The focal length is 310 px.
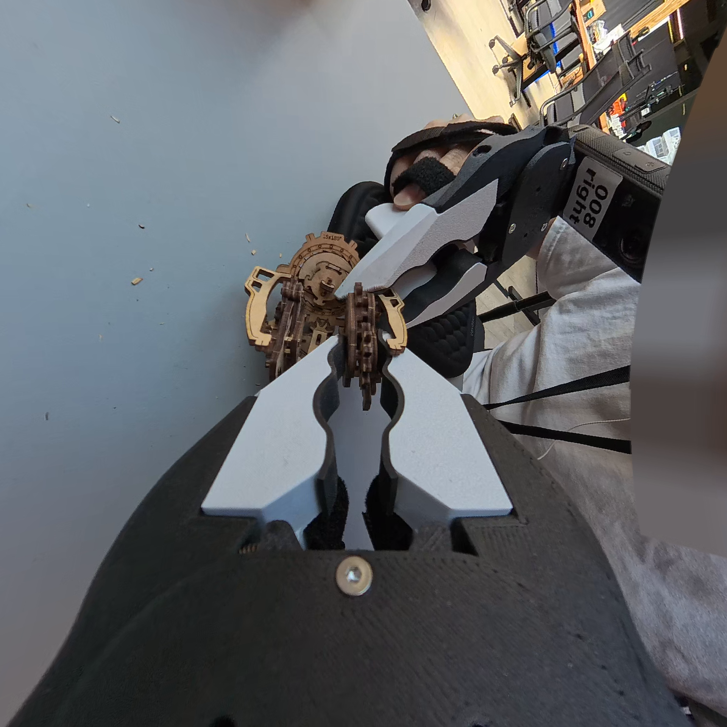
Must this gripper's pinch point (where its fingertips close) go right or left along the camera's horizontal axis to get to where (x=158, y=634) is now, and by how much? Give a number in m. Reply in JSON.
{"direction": "left", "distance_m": 0.029}

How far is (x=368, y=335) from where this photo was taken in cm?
12.4

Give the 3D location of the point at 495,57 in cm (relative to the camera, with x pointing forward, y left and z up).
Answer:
(321.0, -138.5, 321.8)

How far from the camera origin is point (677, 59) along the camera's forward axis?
4.306 meters

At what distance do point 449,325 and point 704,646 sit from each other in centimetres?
28.0

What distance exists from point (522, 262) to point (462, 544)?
10.036 feet

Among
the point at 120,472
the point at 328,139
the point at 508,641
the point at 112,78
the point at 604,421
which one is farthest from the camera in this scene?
the point at 604,421

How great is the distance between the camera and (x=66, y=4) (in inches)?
5.43

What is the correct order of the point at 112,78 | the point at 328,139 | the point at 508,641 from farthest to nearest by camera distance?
1. the point at 328,139
2. the point at 112,78
3. the point at 508,641

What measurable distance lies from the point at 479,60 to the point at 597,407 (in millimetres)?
3999

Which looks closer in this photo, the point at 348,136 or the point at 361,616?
the point at 361,616

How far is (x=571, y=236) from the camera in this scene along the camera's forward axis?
1.205ft

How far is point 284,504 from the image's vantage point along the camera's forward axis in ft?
0.217

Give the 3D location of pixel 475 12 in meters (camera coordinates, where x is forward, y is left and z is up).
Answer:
(3.008, -1.107, 3.463)

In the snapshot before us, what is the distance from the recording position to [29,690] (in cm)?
9.8

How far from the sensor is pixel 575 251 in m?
0.365

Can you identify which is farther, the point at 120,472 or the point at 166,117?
the point at 166,117

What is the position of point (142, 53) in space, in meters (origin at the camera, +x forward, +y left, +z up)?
(0.157, 0.114, 0.160)

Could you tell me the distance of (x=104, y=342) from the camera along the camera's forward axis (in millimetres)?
127

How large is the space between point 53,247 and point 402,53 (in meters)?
0.420

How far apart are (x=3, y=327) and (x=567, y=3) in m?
4.800

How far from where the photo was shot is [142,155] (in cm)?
14.9

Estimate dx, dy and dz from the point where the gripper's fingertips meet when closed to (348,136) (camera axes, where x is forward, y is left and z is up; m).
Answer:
(0.106, 0.012, 0.178)

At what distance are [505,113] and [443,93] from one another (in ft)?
12.572

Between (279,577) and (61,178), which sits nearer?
(279,577)

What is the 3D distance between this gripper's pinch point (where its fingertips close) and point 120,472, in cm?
11.7

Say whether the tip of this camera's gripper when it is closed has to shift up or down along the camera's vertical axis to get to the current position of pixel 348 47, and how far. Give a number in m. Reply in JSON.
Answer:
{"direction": "up", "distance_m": 0.276}
